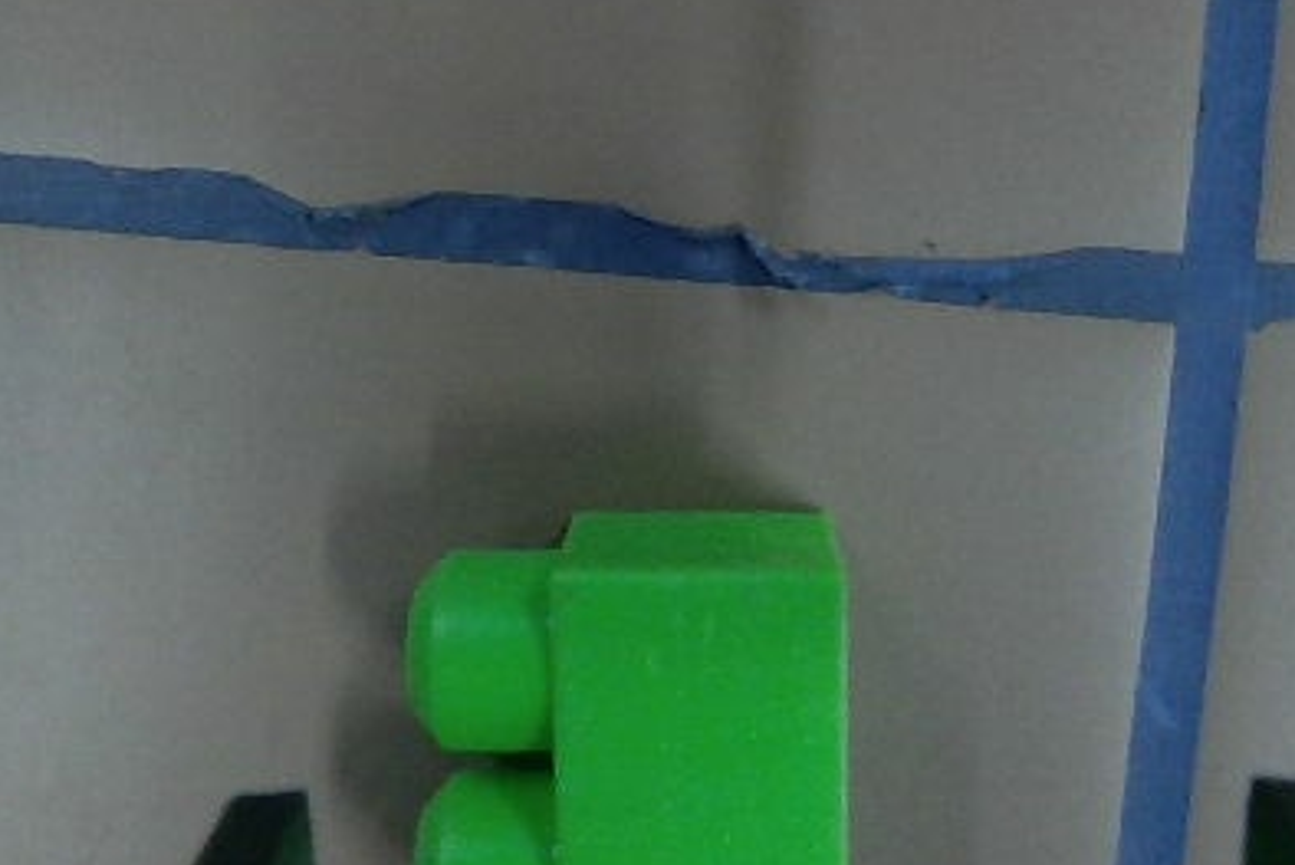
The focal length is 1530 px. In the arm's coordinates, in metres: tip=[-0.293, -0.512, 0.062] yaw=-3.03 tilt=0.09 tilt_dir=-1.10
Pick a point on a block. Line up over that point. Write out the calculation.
Block: at (662, 863)
Going straight down, the gripper lands at: (760, 724)
Error right in the image ~ -0.013 m
Error up in the image ~ -0.018 m
Image right, in the arm's axes = (cos(yaw), sin(yaw)) = (cos(-3.03), sin(-3.03)) = (-0.994, -0.111)
Image up, in the arm's axes = (-sin(yaw), cos(yaw)) = (0.111, -0.994)
Move = error right * image right + error up * image up = -0.013 * (-0.994, -0.111) + (-0.018) * (0.111, -0.994) = (0.011, 0.019) m
New position = tip + move = (-0.293, -0.512) + (0.011, 0.019) = (-0.282, -0.493) m
Length of the move = sqrt(0.011**2 + 0.019**2) = 0.022 m
Already lined up (within 0.02 m)? 0.022 >= 0.02, so no
